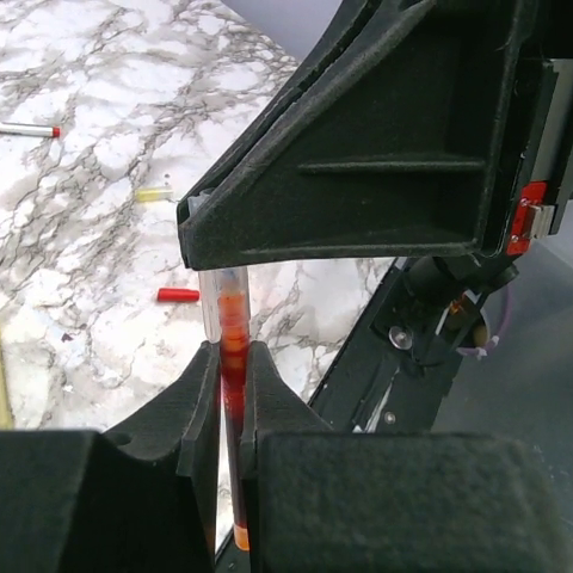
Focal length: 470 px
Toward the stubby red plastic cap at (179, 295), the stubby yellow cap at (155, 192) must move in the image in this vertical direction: down.
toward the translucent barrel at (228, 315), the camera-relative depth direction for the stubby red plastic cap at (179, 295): closer
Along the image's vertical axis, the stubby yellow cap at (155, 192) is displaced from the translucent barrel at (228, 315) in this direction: up.
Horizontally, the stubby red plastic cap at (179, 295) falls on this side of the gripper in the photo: left
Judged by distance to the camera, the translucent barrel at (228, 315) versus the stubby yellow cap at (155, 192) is closer.
